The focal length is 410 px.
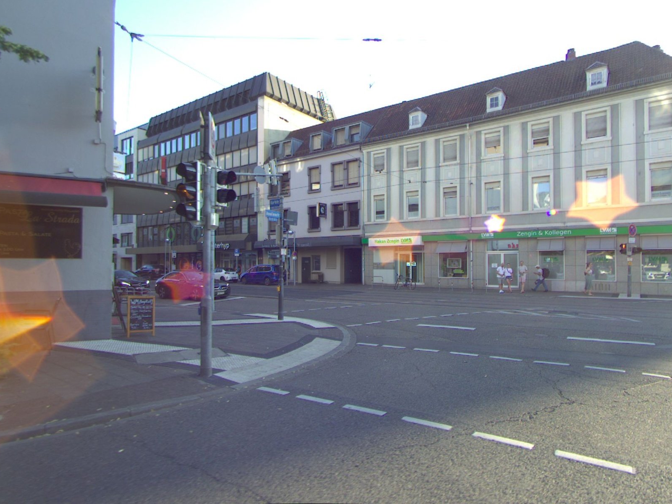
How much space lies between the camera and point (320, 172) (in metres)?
36.9

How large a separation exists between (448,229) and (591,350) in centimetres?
2336

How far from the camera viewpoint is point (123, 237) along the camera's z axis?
187 feet

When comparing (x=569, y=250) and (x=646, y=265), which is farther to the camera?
(x=569, y=250)

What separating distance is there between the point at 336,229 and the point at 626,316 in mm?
25339

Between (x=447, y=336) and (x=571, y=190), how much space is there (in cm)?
2139

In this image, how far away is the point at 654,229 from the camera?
23.6 meters

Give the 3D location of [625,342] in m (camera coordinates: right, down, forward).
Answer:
(5.52, 1.66, 8.23)

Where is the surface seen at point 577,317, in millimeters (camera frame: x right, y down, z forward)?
(6674, 1753, 11856)

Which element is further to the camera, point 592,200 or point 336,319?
point 592,200

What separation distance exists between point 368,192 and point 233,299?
1865cm

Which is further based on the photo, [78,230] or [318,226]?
[318,226]

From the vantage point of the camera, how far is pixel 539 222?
26.9 meters

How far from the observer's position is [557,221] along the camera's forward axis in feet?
86.5

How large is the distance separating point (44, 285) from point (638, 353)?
35.4ft

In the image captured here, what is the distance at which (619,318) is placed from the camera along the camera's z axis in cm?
1152

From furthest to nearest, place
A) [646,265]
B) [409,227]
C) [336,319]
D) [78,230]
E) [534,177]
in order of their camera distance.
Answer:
[409,227], [534,177], [646,265], [336,319], [78,230]

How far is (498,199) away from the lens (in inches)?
1118

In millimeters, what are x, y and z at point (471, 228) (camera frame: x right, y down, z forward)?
(9359, -1562, 29389)

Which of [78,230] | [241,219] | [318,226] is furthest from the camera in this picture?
[241,219]

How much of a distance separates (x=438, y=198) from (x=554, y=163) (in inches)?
298

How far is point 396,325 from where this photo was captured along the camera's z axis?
424 inches

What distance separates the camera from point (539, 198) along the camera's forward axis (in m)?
27.2
